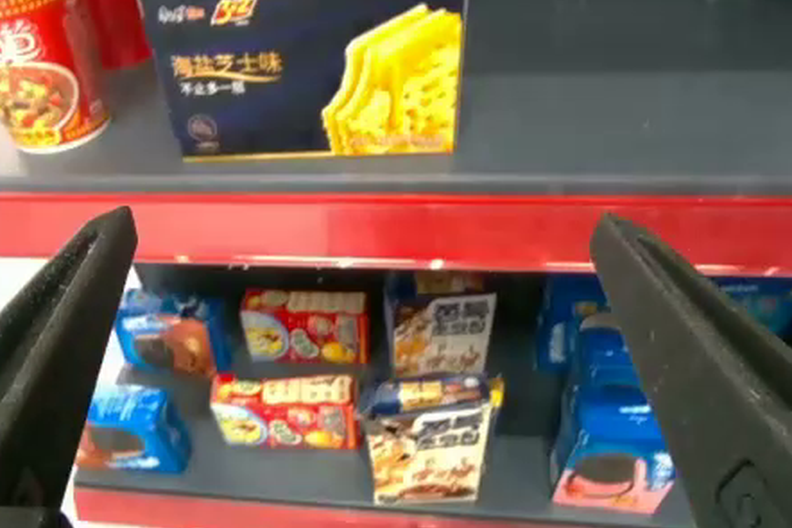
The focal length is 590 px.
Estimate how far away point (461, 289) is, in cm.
57.9
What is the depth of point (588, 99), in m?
0.36
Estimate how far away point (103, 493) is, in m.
0.64
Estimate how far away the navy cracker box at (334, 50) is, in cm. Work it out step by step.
Real span ≈ 15.9 cm
Edge pixels: (154, 58), (463, 45)
Apparent span = sqrt((463 - 154)^2 + (58 - 45)^2) = 309 px
Depth = focal length * real span / apparent span = 590 * 15.9 / 309 = 30.4 cm
